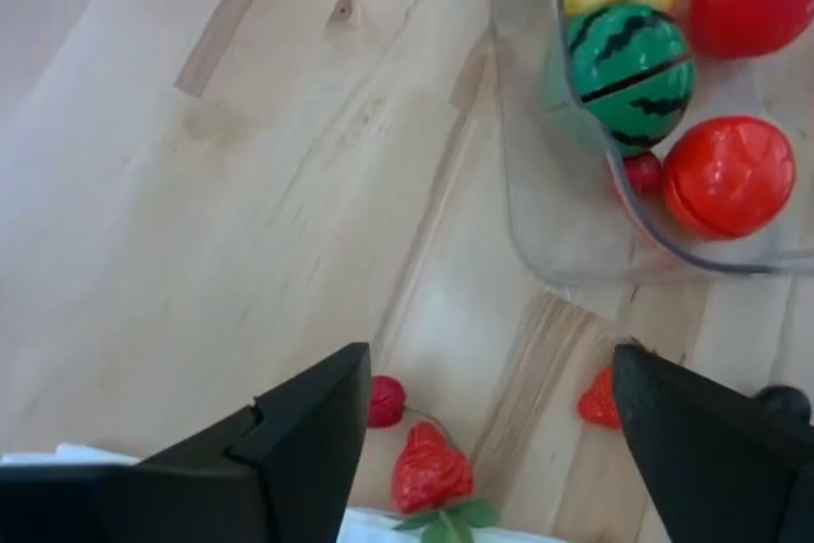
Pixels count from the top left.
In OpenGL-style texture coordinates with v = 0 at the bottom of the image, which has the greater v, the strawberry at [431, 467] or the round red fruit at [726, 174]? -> the round red fruit
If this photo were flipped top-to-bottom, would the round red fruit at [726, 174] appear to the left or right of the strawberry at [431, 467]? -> right
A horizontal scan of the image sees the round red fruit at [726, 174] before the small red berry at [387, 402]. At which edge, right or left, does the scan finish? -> left
